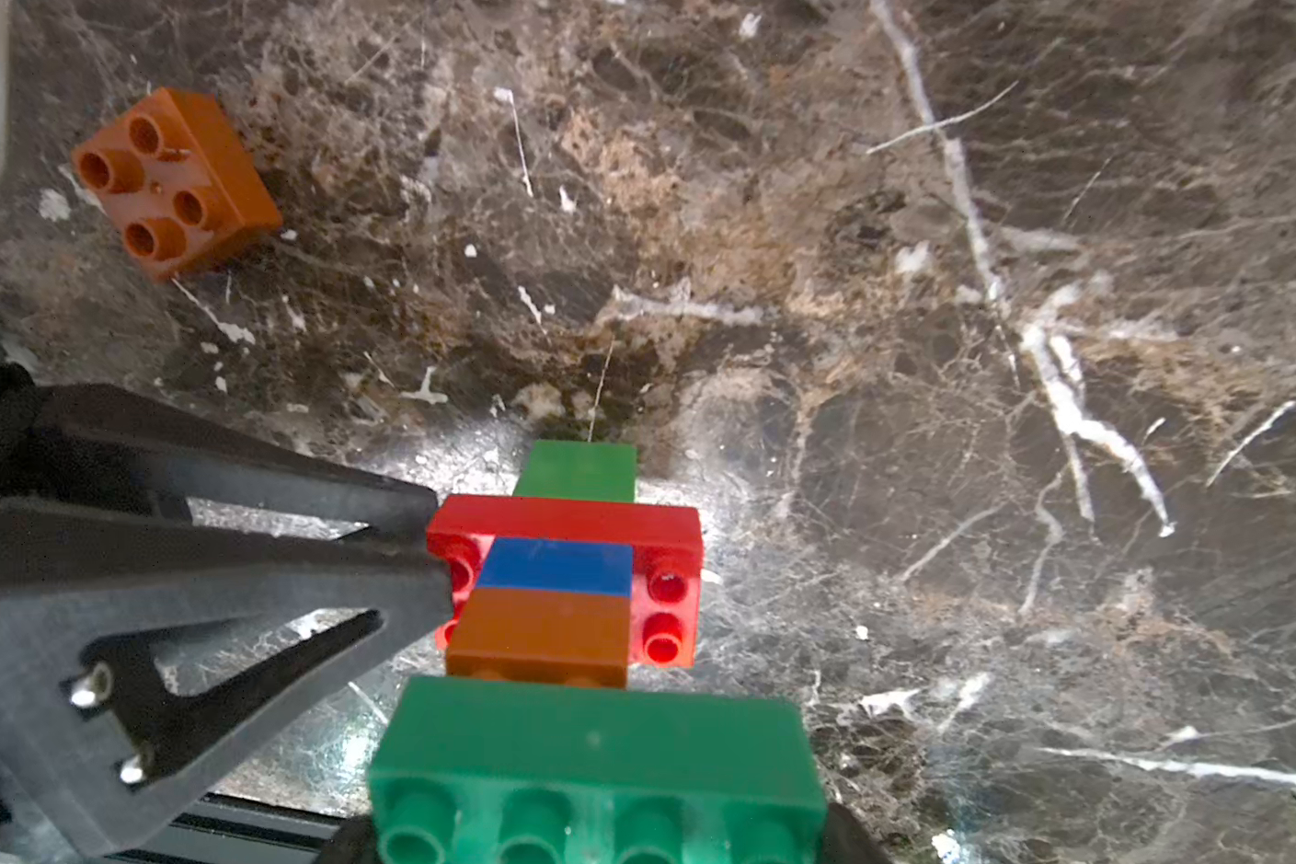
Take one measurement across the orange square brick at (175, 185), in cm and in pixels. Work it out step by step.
Real span: about 3.6 cm
Opposite edges: (115, 224), (240, 144)
Apparent span = sqrt((240 - 115)^2 + (224 - 144)^2) = 148 px
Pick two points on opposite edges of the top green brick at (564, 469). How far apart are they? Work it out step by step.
Real span: about 3.1 cm
Opposite edges: (525, 467), (636, 474)
Apparent span = sqrt((636 - 525)^2 + (474 - 467)^2) = 111 px
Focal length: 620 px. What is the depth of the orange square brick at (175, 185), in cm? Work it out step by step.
Distance = focal length * real span / apparent span = 620 * 3.6 / 148 = 15.1 cm
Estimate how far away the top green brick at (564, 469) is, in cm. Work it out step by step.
Distance = focal length * real span / apparent span = 620 * 3.1 / 111 = 17.3 cm
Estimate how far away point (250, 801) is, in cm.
27.3
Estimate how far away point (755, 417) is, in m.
0.186
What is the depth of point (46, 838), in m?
0.115
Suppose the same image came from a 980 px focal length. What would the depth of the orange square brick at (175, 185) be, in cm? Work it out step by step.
Distance = focal length * real span / apparent span = 980 * 3.6 / 148 = 23.8 cm
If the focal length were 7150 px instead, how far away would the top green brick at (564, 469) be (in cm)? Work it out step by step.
Distance = focal length * real span / apparent span = 7150 * 3.1 / 111 = 199.7 cm
